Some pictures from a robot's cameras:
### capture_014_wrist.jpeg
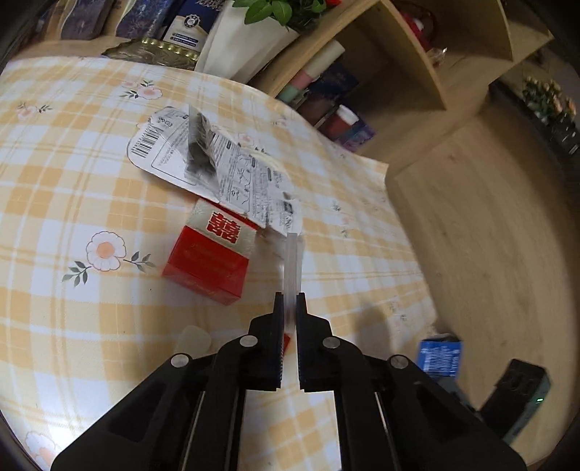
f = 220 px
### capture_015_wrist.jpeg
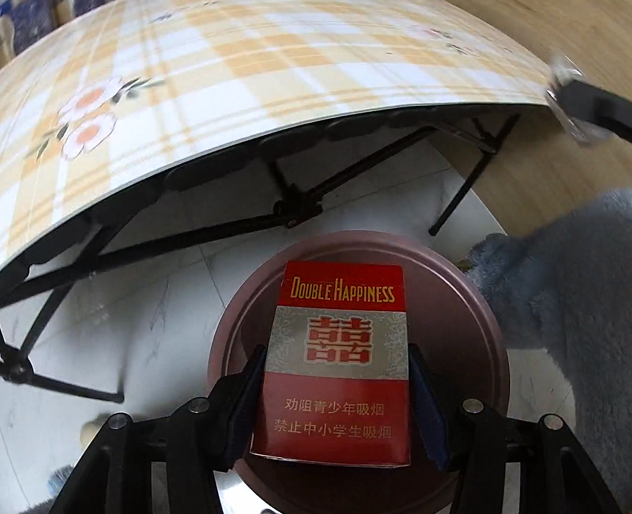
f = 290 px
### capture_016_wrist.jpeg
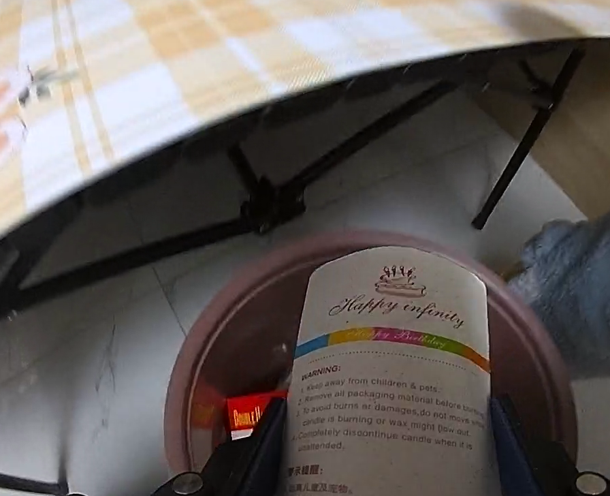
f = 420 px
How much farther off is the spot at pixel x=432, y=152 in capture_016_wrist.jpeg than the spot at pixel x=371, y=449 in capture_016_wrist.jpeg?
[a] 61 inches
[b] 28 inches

[b] 28 inches

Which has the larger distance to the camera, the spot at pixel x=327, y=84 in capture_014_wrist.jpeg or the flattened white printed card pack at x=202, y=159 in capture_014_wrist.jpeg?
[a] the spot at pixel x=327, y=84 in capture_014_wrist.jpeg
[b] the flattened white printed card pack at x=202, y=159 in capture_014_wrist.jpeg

[a] the spot at pixel x=327, y=84 in capture_014_wrist.jpeg

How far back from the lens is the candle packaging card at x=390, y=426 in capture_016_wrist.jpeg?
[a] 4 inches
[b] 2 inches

[a] 4 inches

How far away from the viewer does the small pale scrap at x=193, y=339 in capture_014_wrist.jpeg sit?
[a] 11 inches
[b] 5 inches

[b] 5 inches

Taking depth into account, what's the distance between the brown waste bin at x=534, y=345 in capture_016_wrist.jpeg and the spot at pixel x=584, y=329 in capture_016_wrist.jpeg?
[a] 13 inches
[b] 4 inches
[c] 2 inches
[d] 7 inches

[b] 4 inches

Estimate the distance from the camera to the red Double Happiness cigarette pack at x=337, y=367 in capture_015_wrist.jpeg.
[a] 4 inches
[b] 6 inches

[a] 4 inches

